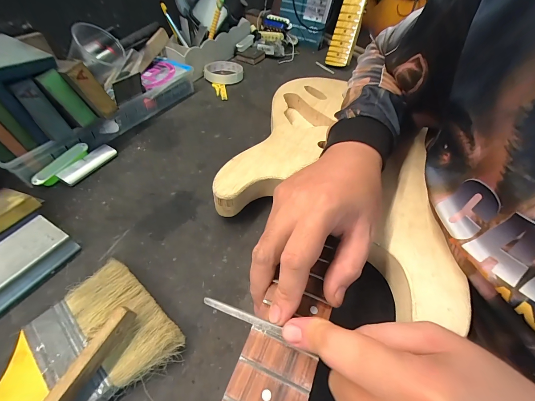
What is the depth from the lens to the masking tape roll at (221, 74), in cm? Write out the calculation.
Edges: (203, 71), (243, 74)
Physical size parallel to the image plane ~ 9.0 cm
Apparent size = sqrt((243 - 203)**2 + (74 - 71)**2) = 40 px
Focal length ~ 250 px
Depth = focal length * physical size / apparent size = 250 * 9.0 / 40 = 56.2 cm
